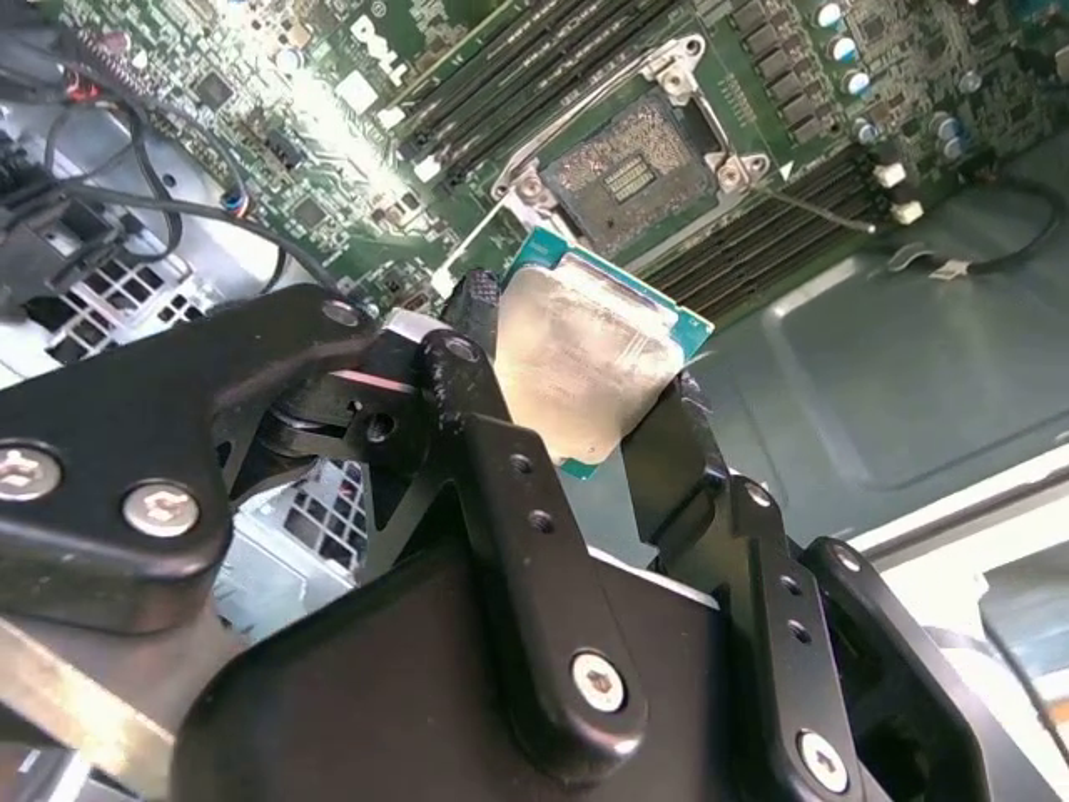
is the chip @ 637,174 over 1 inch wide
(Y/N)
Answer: Y.
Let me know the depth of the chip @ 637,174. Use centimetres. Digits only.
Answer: 27.9
